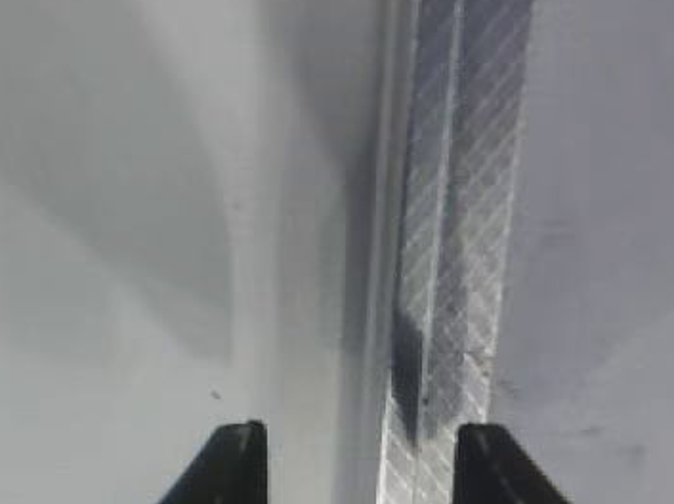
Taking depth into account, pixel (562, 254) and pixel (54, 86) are 3 inches apart.
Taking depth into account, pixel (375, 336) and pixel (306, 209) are 1 inch apart.
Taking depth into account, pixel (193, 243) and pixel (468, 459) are 2 inches apart.
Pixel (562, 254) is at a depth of 5 inches.
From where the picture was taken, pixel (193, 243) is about 5 inches away.
